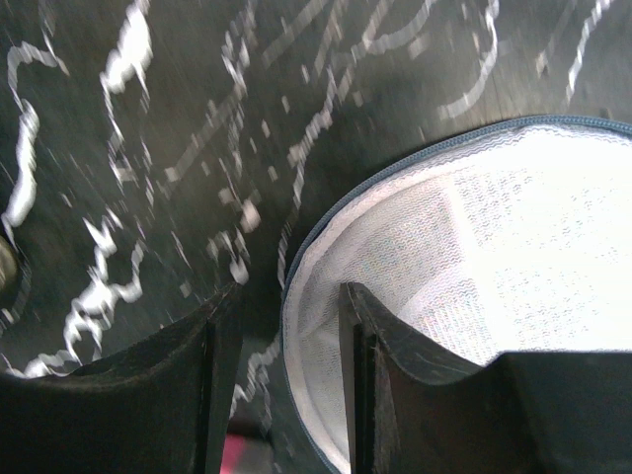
i need the depth for the surface at (238, 133) 14.5 cm
i need the depth for the surface at (226, 376) 10.9 cm
i need the depth for the surface at (460, 289) 14.3 cm
